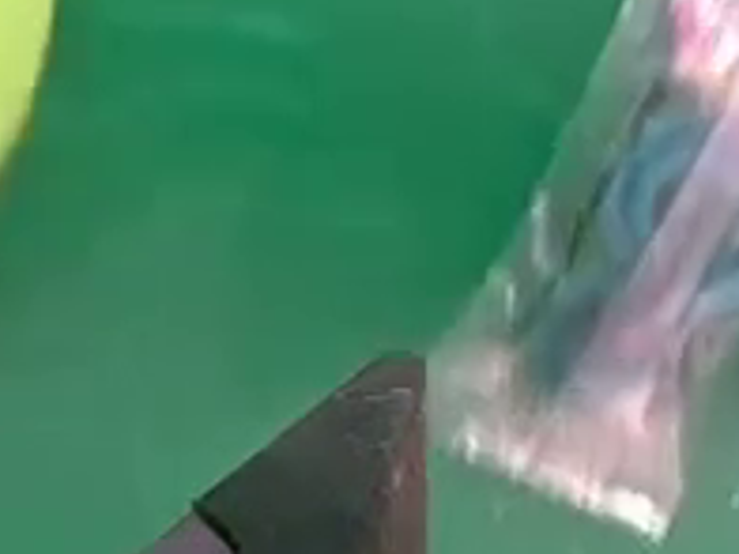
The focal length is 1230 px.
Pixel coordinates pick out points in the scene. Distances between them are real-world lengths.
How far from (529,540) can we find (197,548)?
11.0 centimetres

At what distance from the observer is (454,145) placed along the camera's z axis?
0.549ft

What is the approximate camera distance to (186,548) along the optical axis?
0.073 m

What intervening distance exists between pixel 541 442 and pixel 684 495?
0.070 feet

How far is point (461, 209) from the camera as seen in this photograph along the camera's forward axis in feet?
0.554

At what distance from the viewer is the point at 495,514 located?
0.176m

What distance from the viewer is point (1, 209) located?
0.187 m

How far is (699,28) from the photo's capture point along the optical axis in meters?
0.155

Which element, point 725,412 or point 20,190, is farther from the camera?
point 20,190

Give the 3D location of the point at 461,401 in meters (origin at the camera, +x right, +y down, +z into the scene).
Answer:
(0.014, 0.017, 0.173)

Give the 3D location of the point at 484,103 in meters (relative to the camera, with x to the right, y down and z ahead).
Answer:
(0.016, -0.024, 0.165)

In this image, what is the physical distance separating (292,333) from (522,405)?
34 millimetres

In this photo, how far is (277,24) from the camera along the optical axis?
0.170 m

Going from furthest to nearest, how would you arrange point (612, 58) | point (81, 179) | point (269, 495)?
point (81, 179), point (612, 58), point (269, 495)

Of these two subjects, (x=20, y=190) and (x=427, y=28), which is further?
(x=20, y=190)

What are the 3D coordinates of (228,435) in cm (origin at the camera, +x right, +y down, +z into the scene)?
(-2.0, 2.3, 18.4)

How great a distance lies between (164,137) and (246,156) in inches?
0.49

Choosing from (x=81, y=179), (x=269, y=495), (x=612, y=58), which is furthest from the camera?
(x=81, y=179)

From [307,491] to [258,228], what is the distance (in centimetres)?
10.0

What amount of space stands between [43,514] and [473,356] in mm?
72

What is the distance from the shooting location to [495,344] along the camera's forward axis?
0.171 m

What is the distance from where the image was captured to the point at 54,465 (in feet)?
0.631
